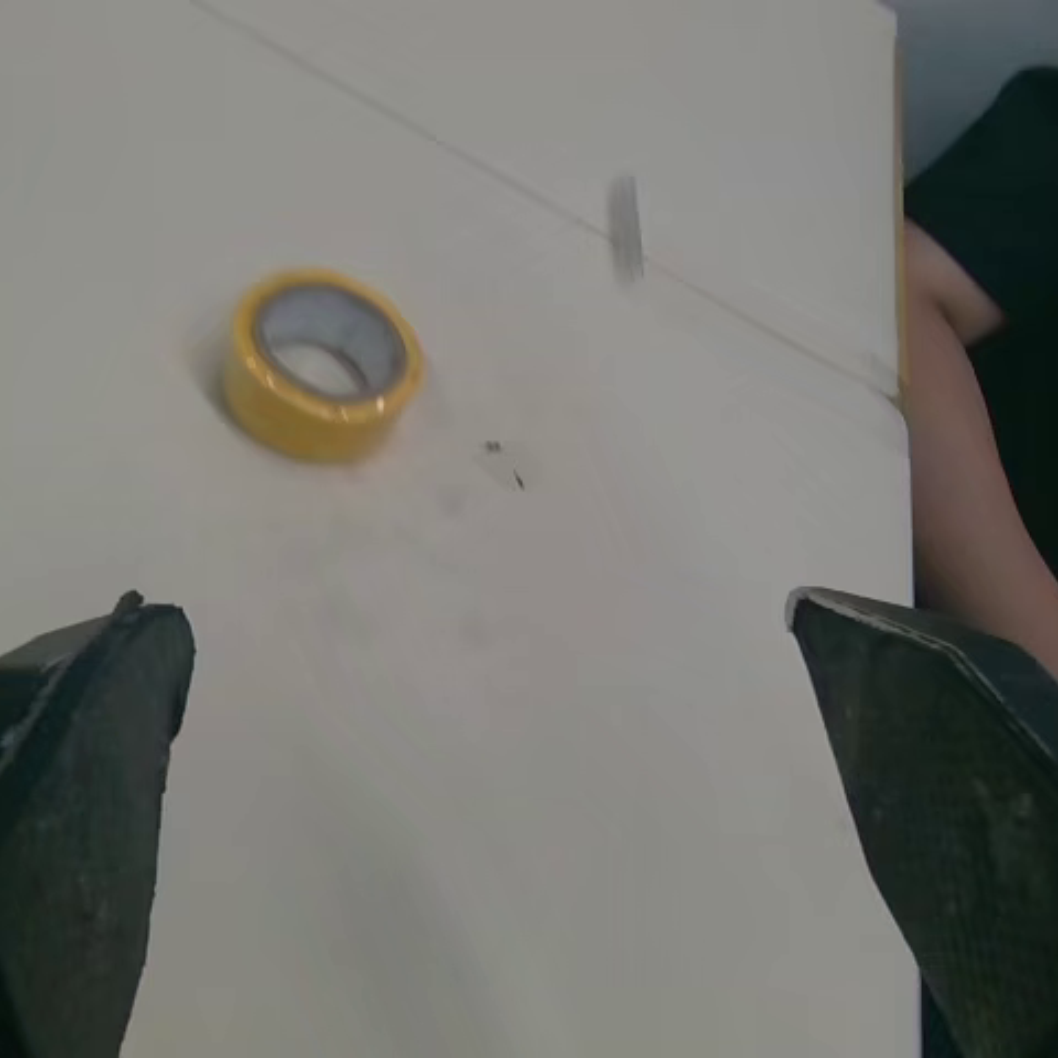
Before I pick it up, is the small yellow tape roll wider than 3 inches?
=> No.
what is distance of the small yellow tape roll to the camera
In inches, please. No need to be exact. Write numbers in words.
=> Eight inches.
